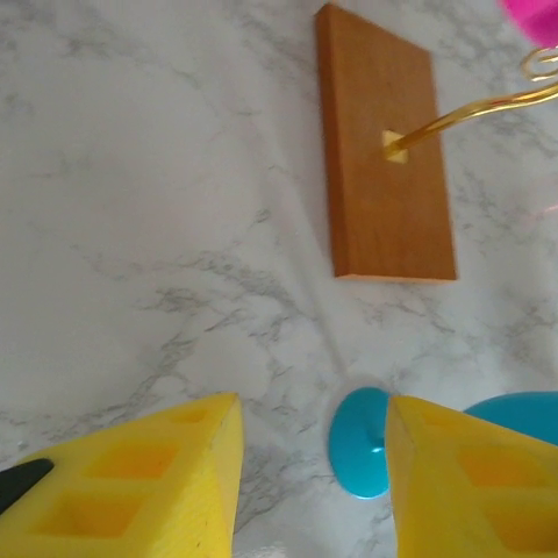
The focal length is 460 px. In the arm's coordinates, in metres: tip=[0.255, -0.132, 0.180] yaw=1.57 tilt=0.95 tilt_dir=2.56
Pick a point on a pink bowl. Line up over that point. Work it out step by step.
Pink bowl: pixel (550, 22)
Going straight down, the gripper lands at: (112, 396)
Error right in the image ≈ 0.094 m
Error up in the image ≈ 0.138 m
Image right, in the arm's axes = (cos(yaw), sin(yaw)) = (cos(1.57), sin(1.57)) = (0.001, 1.000)
Image up, in the arm's axes = (-sin(yaw), cos(yaw)) = (-1.000, 0.001)
Move = error right · image right + error up · image up = 0.094 · (0.001, 1.000) + 0.138 · (-1.000, 0.001) = (-0.138, 0.094) m
New position = tip + move = (0.255, -0.132) + (-0.138, 0.094) = (0.117, -0.038) m
Distance to move = √((-0.138)² + 0.094²) = 0.167 m
Lined up already (within 0.02 m)? 0.167 ≥ 0.02, so no
